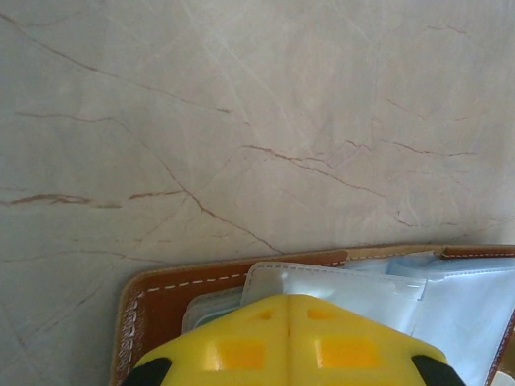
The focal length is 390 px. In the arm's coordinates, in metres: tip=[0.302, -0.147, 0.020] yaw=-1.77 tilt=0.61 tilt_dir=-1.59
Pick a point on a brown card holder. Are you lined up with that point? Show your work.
Brown card holder: pixel (157, 296)
Going straight down, the gripper lands at: (272, 299)
Error right in the image ≈ -0.029 m
Error up in the image ≈ 0.016 m
Image right, in the arm's axes = (cos(yaw), sin(yaw)) = (cos(-1.77), sin(-1.77)) = (-0.198, -0.980)
Image up, in the arm's axes = (-sin(yaw), cos(yaw)) = (0.980, -0.198)
Move = error right × image right + error up × image up = -0.029 × (-0.198, -0.980) + 0.016 × (0.980, -0.198) = (0.021, 0.025) m
Target = tip + move = (0.302, -0.147) + (0.021, 0.025) = (0.323, -0.122) m
Length of the move = √(0.021² + 0.025²) = 0.033 m
Lined up (within 0.02 m)? 0.033 ≥ 0.02, so no
